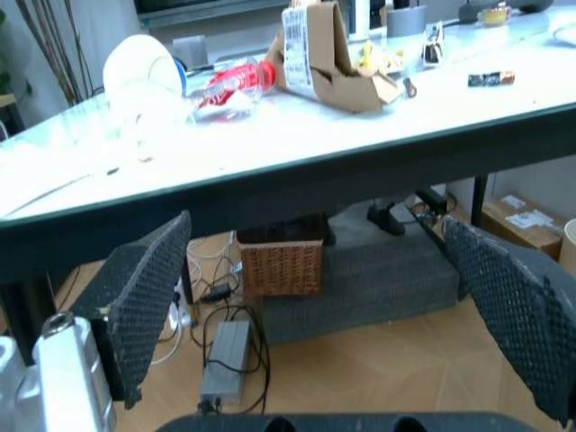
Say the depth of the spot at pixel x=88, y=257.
25.0 cm

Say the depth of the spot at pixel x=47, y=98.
235.2 cm

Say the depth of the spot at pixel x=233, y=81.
33.0 cm

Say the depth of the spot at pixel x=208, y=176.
23.7 cm

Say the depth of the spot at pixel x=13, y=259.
24.1 cm

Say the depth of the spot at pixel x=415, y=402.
91.1 cm

